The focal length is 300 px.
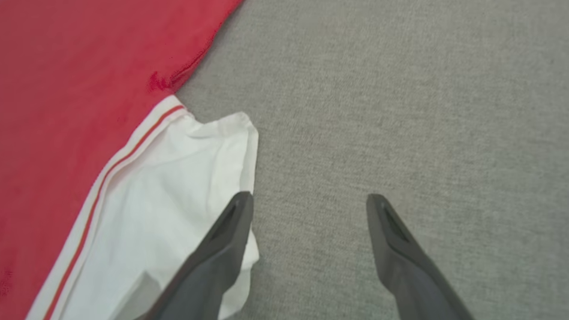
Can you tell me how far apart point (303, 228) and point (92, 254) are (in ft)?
0.346

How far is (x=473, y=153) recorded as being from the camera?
5.79 inches

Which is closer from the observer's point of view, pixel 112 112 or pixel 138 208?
pixel 138 208

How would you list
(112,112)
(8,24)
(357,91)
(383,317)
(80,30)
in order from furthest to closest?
(8,24) → (80,30) → (112,112) → (357,91) → (383,317)

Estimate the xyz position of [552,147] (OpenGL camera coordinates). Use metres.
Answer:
(0.138, 0.007, -0.143)

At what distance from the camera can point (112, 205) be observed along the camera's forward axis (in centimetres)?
15.7

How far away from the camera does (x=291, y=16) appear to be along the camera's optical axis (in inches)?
8.72

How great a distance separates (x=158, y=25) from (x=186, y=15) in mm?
23

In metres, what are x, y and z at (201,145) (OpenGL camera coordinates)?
(-0.045, 0.008, -0.164)

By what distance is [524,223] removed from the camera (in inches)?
4.97

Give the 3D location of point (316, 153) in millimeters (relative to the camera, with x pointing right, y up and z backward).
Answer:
(18, 3, -162)

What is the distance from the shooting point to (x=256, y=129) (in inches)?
6.92

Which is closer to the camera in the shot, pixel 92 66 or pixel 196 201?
pixel 196 201

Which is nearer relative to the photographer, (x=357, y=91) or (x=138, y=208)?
(x=138, y=208)

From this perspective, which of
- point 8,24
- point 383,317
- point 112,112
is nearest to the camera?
point 383,317

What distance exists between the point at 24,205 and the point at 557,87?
1.047 feet

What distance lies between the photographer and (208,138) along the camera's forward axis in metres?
0.165

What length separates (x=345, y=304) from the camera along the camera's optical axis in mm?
126

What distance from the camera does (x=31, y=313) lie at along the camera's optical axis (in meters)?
0.141

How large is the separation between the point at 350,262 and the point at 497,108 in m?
0.118

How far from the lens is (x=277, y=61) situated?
200 mm

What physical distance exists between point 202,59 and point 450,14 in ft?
0.574

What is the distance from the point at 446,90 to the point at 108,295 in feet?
0.675
